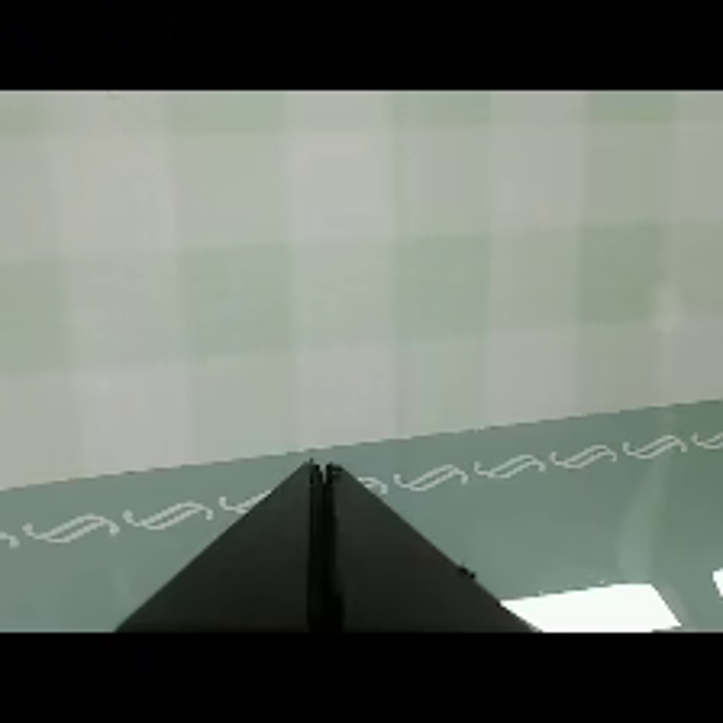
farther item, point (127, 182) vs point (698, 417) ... point (698, 417)
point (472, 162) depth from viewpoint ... 28.7 centimeters
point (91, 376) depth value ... 27.1 centimeters
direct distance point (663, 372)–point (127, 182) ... 23.0 centimeters
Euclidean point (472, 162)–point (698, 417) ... 15.5 centimeters
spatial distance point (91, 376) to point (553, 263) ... 18.0 centimeters
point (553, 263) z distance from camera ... 30.5 centimeters
